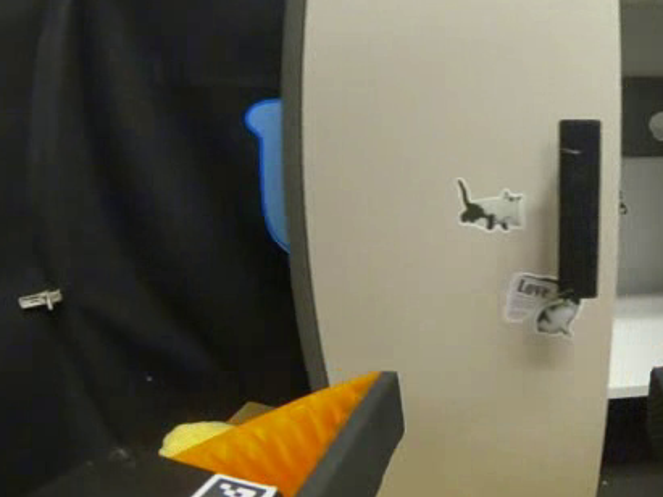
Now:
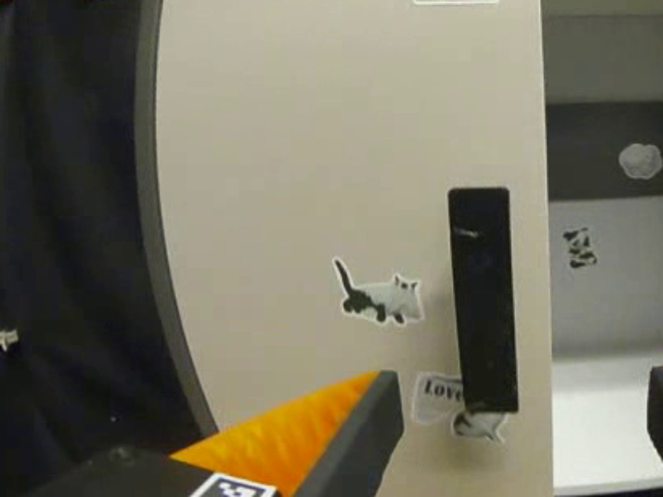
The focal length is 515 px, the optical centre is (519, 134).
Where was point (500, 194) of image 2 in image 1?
[594, 127]
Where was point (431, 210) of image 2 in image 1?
[534, 143]
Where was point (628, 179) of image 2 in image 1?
[656, 141]
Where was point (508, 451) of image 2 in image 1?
[576, 349]
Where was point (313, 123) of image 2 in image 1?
[445, 76]
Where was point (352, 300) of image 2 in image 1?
[466, 214]
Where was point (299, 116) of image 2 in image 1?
[434, 71]
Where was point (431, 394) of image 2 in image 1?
[520, 292]
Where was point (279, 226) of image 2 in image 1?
[411, 155]
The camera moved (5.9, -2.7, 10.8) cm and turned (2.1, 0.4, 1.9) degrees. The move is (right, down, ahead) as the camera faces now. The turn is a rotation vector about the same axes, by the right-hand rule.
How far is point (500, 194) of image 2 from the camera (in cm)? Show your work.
Same point in image 1: (594, 127)
Lens distortion: too large to triangulate
Estimated depth ≈ 24.5 cm
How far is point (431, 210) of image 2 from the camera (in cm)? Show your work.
Same point in image 1: (534, 143)
Lens distortion: too large to triangulate
Estimated depth ≈ 28.1 cm
